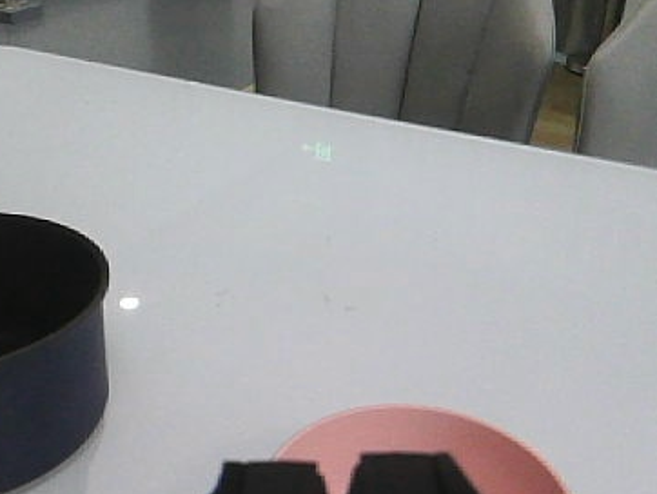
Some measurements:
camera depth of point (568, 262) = 701 mm
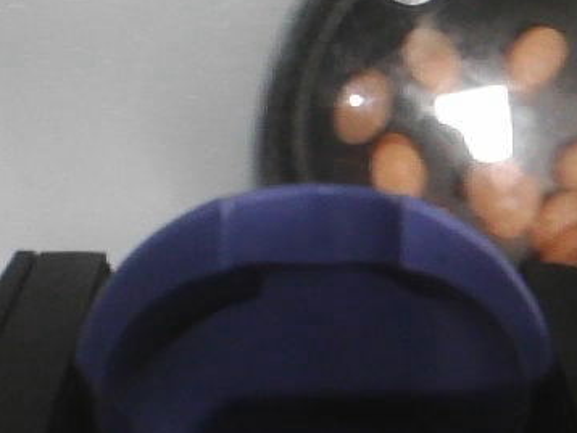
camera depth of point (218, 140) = 279 mm
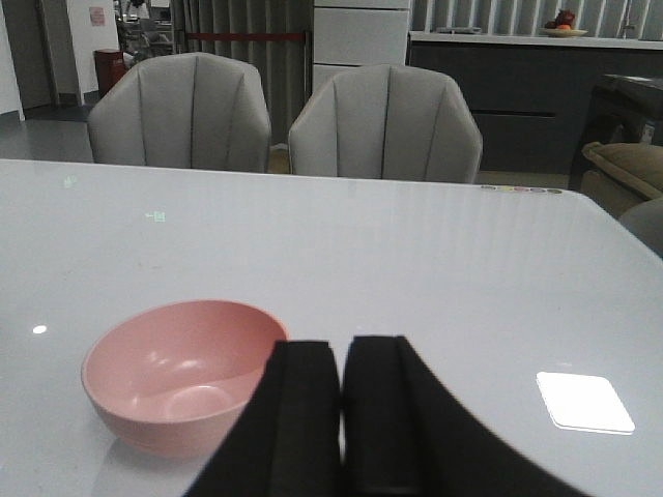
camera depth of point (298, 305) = 514 mm
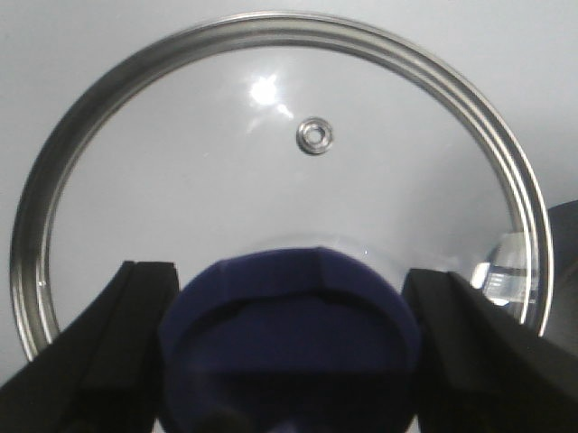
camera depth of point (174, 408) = 87 mm
